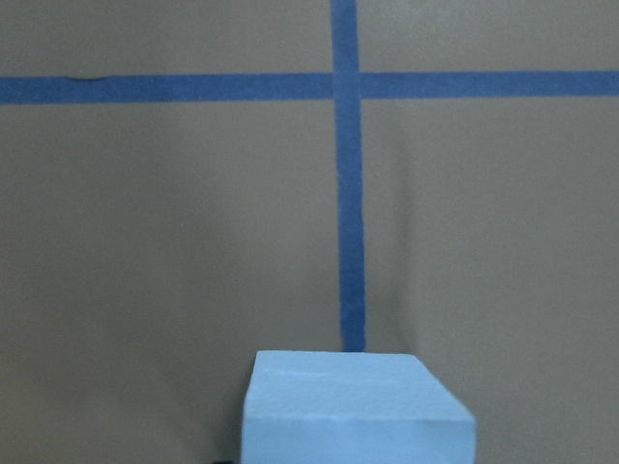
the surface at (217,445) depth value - 6.7 inches
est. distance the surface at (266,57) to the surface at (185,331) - 4.2 inches
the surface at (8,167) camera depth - 6.4 inches
